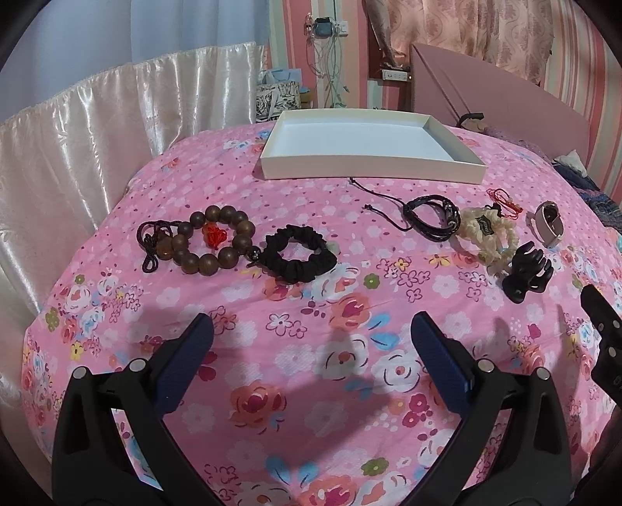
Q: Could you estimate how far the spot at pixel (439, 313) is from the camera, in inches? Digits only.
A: 6.6
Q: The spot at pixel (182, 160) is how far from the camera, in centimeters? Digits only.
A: 38.7
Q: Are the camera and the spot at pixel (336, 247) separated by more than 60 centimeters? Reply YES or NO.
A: NO
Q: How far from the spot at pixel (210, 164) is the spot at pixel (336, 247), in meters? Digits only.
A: 0.251
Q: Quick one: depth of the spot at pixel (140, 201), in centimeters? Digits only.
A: 29.3
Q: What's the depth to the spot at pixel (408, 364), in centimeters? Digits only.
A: 14.4
